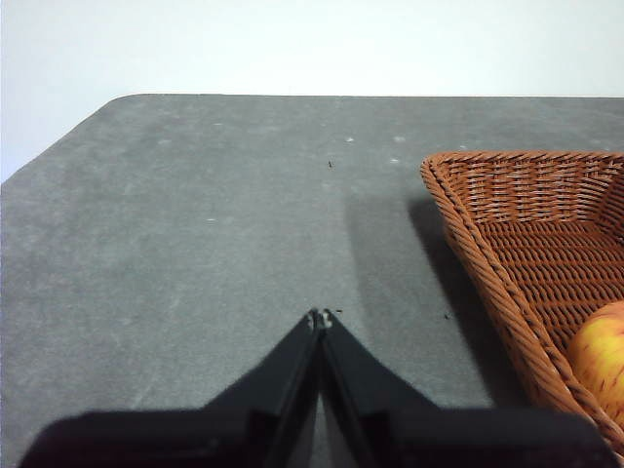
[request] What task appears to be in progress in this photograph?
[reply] The gripper may be about to pick up or place an item, although the exact task is not clear.
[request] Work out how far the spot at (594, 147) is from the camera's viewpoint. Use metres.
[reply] 0.563 m.
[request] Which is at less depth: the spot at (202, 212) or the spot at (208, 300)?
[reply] The spot at (208, 300).
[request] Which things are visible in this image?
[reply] Gripper, wicker basket, yellow-red rounded item, grey surface, pale wall.
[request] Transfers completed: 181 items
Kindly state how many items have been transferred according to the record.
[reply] The record states that 181 items have been transferred.
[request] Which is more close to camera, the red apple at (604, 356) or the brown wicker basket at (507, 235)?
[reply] The red apple.
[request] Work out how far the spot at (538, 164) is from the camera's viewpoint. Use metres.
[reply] 0.382 m.
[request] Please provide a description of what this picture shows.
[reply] A dark gripper extends over a mostly empty grey surface, with a brown woven basket holding a rounded yellow and reddish item at the right.
